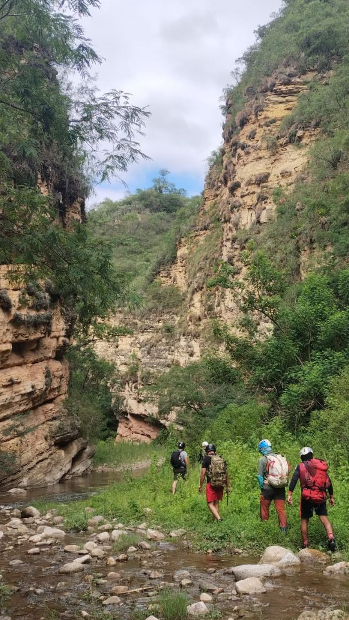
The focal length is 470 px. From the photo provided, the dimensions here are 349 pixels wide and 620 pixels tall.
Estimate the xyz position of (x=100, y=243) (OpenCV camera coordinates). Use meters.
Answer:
(-1.04, -0.94, 6.75)

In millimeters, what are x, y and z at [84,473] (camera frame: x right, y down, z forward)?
(-4655, 8482, 24163)

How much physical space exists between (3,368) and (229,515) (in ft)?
42.5

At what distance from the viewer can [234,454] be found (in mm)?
11939

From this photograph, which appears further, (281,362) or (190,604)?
(281,362)

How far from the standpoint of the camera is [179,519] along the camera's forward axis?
9.34 m

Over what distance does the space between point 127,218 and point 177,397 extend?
45.0m

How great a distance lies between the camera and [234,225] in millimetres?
32275

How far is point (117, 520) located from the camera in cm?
1025

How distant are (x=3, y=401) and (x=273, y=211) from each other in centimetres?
1923

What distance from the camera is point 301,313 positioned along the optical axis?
52.4 feet

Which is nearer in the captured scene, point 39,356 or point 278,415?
point 278,415

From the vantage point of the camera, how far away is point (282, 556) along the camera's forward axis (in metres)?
6.16

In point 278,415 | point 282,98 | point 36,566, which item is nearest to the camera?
point 36,566

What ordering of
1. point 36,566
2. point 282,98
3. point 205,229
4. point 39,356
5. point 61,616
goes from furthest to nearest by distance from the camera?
point 205,229
point 282,98
point 39,356
point 36,566
point 61,616

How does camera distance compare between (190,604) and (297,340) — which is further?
(297,340)

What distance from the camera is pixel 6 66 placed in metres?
6.87

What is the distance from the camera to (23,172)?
904 cm

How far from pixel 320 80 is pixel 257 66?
22.5ft

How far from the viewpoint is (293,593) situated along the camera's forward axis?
501cm

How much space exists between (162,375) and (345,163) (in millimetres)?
15590

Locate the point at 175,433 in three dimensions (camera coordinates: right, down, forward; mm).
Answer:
(33, 5935, 22281)

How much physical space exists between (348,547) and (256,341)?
12.2 metres
